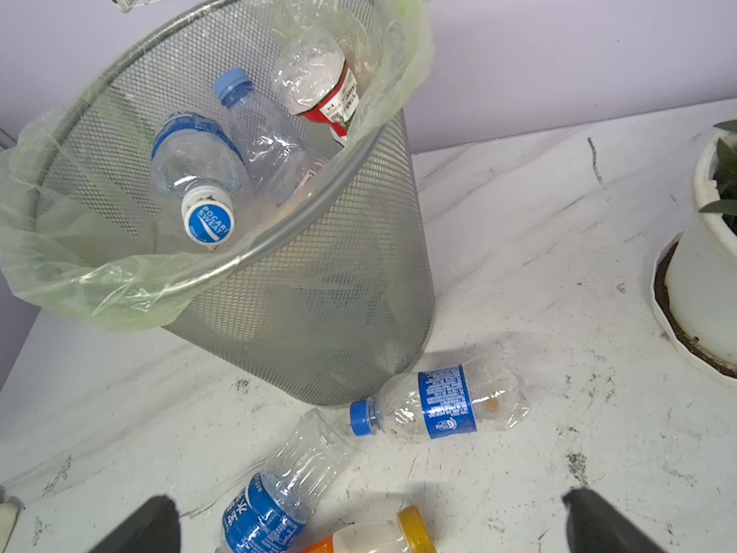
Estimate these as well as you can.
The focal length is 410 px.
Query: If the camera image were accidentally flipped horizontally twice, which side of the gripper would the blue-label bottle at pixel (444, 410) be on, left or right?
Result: right
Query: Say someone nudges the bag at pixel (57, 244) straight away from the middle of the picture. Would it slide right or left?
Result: left
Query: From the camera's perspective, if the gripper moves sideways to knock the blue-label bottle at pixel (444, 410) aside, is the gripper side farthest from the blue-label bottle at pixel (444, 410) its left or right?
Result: left
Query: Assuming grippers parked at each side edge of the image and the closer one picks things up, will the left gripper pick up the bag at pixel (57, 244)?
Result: yes
